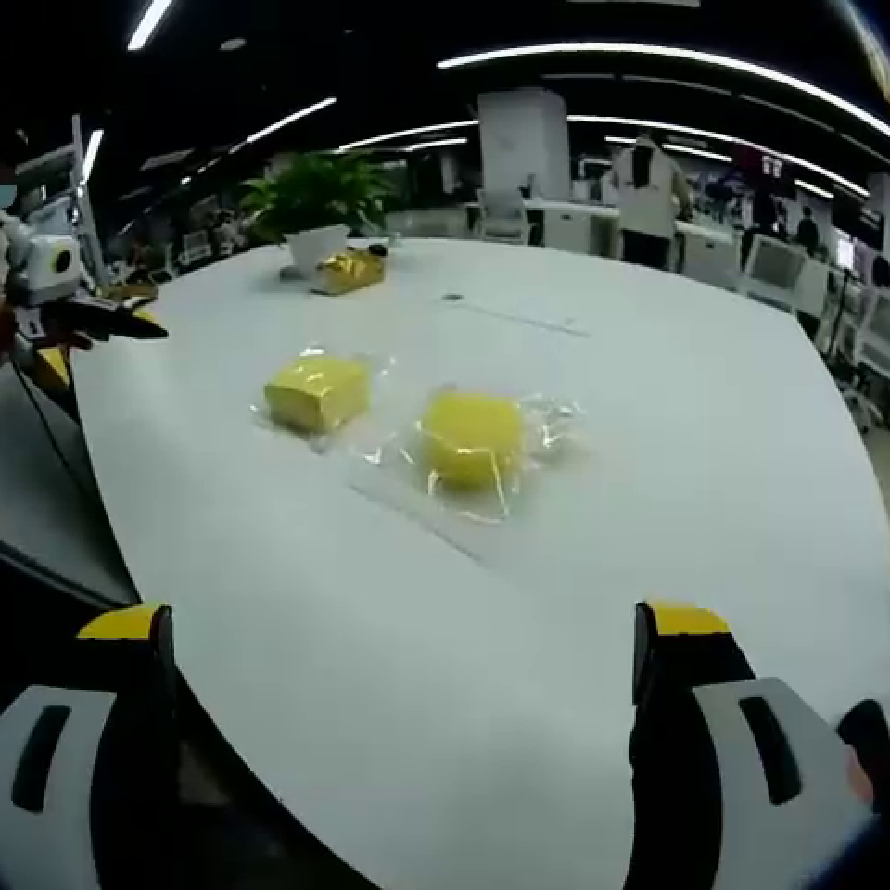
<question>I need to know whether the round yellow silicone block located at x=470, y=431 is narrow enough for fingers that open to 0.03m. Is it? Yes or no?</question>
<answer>no</answer>
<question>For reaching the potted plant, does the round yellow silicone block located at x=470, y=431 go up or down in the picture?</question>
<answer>up</answer>
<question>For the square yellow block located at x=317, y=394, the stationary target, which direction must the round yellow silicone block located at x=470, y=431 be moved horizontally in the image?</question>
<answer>left</answer>
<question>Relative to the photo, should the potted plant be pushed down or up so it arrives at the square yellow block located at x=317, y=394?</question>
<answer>down</answer>
